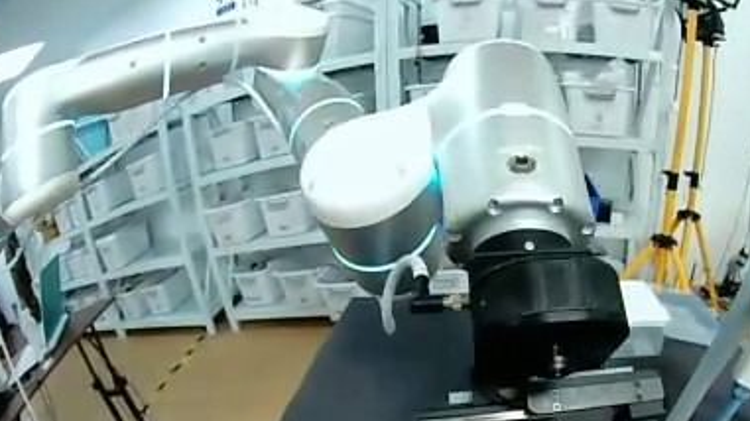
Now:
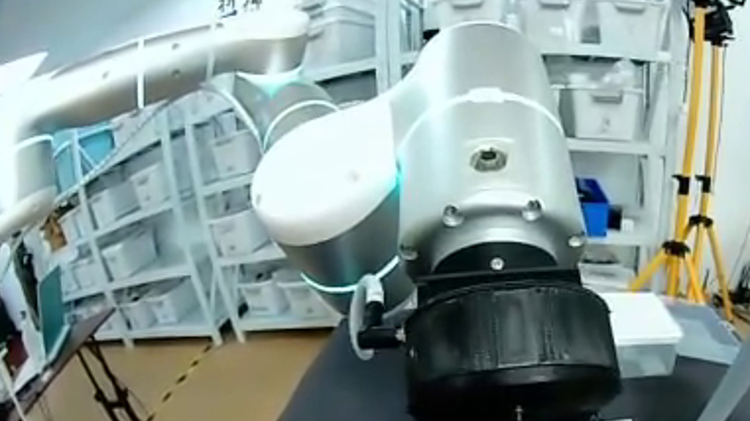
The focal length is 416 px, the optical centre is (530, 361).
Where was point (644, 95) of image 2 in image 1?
[636, 93]
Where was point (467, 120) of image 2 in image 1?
[501, 130]
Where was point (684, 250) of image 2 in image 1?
[671, 243]
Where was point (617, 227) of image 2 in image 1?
[606, 220]
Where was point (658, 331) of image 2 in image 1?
[648, 315]
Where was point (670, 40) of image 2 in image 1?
[662, 40]
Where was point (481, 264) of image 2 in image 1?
[516, 246]
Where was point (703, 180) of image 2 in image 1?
[692, 175]
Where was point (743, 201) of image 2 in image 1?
[730, 197]
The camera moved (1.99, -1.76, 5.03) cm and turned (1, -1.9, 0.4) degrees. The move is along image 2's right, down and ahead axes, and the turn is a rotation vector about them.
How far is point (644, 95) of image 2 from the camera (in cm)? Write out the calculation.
Match in image 1: (636, 93)
Lens distortion: too large to triangulate
Depth ≈ 170.7 cm
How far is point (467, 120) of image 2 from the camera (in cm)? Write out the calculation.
Match in image 1: (501, 130)
Lens distortion: too large to triangulate
Depth ≈ 17.9 cm
